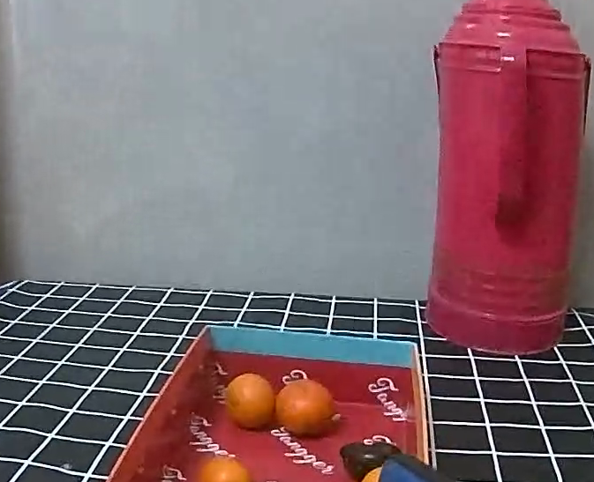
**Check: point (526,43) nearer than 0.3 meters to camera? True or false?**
false

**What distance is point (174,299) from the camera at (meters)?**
Roughly 0.713 meters from the viewpoint.

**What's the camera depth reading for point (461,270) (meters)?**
Roughly 0.609 meters.

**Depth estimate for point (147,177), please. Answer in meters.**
Roughly 0.748 meters from the viewpoint.

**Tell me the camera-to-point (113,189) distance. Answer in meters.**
Approximately 0.756 meters.

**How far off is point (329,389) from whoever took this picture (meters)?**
The camera is 0.506 meters from point (329,389).

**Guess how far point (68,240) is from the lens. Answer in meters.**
It's about 0.777 meters away.

